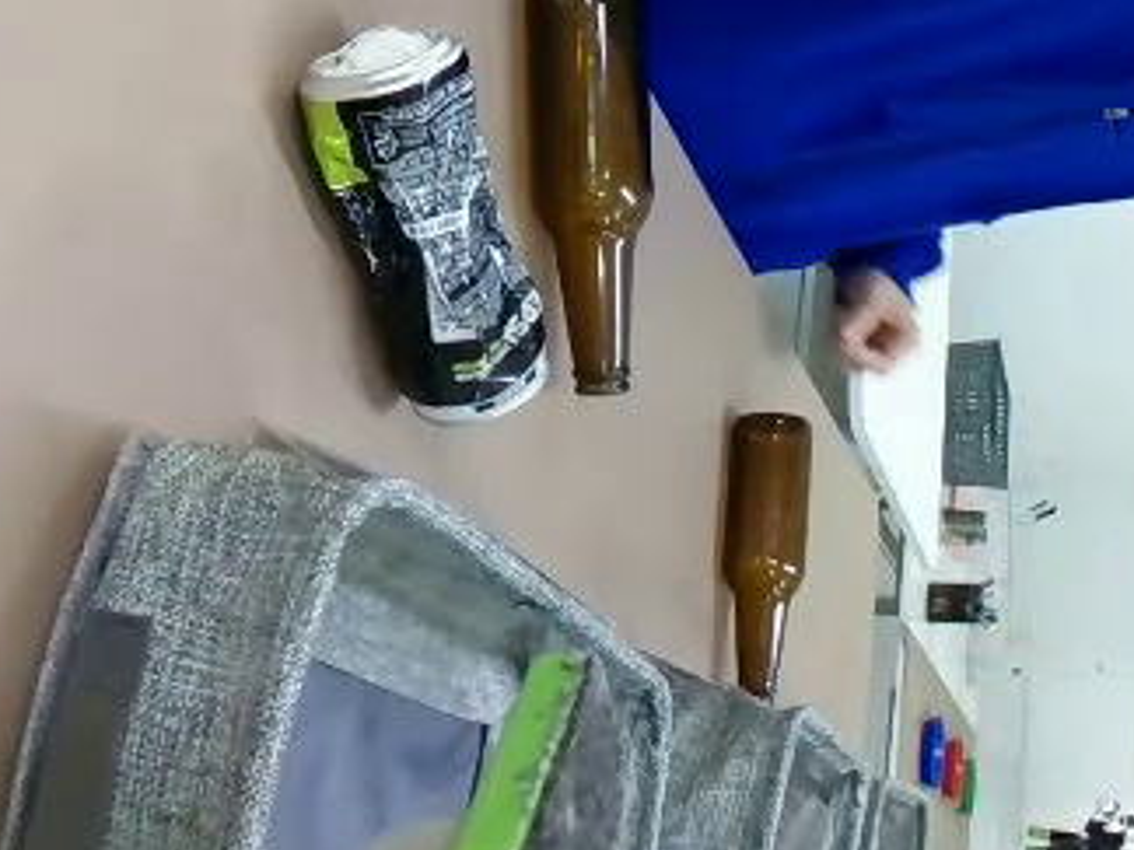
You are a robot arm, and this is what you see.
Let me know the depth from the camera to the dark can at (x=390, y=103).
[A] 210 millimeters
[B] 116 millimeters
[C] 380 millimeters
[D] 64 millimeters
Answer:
C
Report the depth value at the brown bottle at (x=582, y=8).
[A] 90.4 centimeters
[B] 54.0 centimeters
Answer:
B
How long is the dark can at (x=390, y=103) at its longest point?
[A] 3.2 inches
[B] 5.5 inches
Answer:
B
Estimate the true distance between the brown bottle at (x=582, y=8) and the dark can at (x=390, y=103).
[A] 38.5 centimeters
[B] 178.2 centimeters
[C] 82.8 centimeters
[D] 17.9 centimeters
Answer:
D
